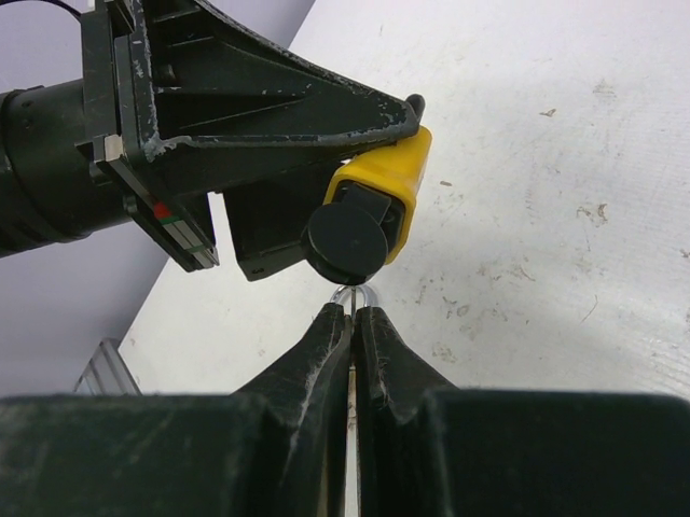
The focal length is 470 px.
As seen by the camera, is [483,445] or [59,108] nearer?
[483,445]

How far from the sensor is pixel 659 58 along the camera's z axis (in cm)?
29.9

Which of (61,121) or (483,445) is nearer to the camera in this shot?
(483,445)

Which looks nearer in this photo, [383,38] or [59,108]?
[59,108]

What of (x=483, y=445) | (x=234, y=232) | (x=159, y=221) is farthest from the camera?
(x=234, y=232)

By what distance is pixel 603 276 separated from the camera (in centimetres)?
27.0

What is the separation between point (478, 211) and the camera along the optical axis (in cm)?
34.9

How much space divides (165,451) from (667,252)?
29.3cm

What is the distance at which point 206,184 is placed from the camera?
0.145 m

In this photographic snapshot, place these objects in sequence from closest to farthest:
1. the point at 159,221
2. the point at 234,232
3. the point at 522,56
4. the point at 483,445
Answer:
the point at 483,445 < the point at 159,221 < the point at 234,232 < the point at 522,56

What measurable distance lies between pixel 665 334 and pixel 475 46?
30.1 centimetres

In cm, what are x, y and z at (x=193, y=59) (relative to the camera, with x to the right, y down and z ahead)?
(-5.2, -6.8, 16.2)

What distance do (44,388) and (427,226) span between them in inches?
23.85

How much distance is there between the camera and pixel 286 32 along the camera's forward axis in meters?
0.713

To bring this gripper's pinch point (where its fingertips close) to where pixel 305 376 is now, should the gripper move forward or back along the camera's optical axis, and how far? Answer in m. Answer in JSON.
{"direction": "back", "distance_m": 0.061}

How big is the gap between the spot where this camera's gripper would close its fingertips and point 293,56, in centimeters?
8.9

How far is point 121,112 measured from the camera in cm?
13.5

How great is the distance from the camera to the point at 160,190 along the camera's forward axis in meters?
0.141

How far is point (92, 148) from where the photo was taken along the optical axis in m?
0.140

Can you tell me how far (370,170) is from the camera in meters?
0.145

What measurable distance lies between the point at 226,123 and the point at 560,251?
229 millimetres

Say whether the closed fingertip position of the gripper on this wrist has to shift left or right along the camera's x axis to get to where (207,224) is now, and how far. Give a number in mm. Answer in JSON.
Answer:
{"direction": "left", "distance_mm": 54}

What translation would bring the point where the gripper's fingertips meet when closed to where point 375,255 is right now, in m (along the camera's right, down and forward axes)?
(0.006, -0.019, -0.025)

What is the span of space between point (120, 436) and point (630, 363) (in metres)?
0.274

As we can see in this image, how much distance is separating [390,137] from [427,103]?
311 mm

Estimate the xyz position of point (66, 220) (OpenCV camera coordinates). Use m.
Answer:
(-0.104, -0.014, 0.177)

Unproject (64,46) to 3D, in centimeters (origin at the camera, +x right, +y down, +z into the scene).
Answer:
(-33.3, -25.2, 56.2)
